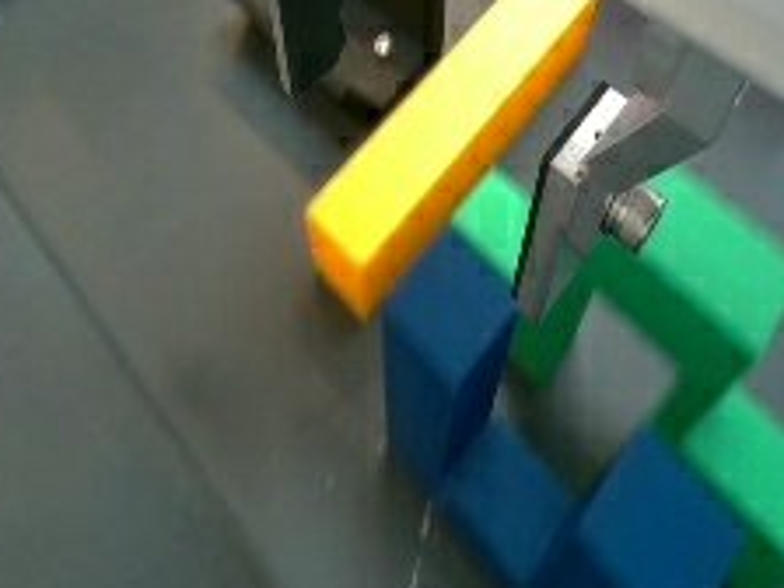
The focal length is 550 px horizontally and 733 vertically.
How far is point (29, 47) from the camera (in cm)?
36.4
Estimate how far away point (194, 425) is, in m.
0.255
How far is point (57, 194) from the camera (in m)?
0.312
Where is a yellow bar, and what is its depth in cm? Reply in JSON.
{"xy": [369, 225], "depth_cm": 25.1}
